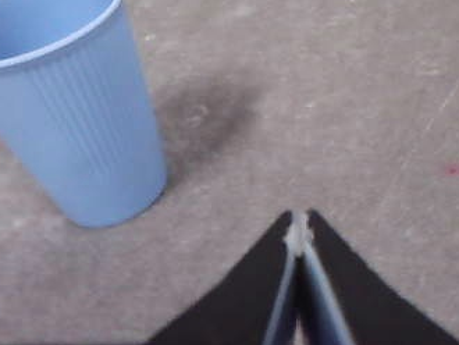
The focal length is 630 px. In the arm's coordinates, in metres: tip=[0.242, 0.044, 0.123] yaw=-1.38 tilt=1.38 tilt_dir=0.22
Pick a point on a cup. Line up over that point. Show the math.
Cup: at (43, 54)
Going straight down, the gripper lands: below the picture
Offset right in the picture ≈ -0.101 m
Offset up in the picture ≈ 0.117 m
Picture right, in the arm's axes = (cos(yaw), sin(yaw)) = (cos(-1.38), sin(-1.38)) = (0.190, -0.982)
Picture up, in the arm's axes = (-sin(yaw), cos(yaw)) = (0.982, 0.190)
Move = offset right * picture right + offset up * picture up = -0.101 * (0.190, -0.982) + 0.117 * (0.982, 0.190) = (0.096, 0.121) m
Goal = tip + move = (0.242, 0.044) + (0.096, 0.121) = (0.338, 0.165) m
Length of the move = sqrt(0.096^2 + 0.121^2) = 0.154 m
Already lined up (within 0.02 m)? 0.154 >= 0.02, so no
